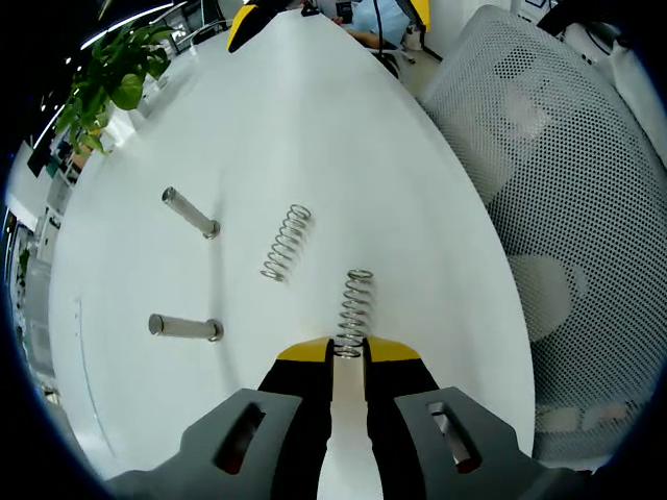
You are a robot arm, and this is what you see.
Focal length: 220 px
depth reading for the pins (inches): 4
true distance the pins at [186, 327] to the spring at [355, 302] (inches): 4
